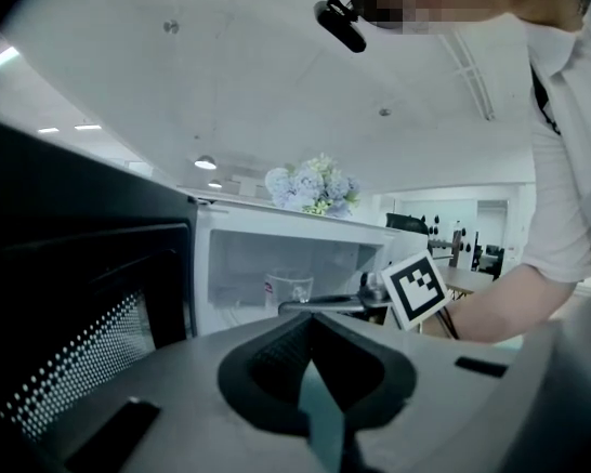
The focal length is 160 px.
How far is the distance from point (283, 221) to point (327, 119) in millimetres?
3729

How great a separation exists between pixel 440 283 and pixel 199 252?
27.1 cm

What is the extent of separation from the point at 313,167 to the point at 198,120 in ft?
15.054

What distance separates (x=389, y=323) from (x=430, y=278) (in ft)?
0.234

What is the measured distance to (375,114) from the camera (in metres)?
2.413

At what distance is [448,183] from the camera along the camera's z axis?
2.099 meters

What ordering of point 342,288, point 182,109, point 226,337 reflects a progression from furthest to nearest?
point 182,109
point 342,288
point 226,337

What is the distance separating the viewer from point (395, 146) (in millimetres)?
2916

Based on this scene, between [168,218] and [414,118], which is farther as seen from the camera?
[414,118]

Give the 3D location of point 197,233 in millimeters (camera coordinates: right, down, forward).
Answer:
(-99, -3, 155)

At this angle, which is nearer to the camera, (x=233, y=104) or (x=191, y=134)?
(x=233, y=104)

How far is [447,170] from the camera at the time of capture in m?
2.084

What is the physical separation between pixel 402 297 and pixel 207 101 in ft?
13.921

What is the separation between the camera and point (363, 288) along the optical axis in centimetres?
19.8

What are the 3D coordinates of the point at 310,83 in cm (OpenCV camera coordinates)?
(18.2, -261.8, 215.8)

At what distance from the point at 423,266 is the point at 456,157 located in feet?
11.442

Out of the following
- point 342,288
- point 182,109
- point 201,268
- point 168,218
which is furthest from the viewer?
point 182,109

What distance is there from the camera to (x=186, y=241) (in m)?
0.123

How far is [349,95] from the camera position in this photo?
2.212m

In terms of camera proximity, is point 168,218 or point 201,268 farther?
point 201,268

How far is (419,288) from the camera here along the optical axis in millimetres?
146

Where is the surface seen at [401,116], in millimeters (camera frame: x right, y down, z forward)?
(1908, -2248, 2217)

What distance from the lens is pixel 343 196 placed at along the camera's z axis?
256 mm
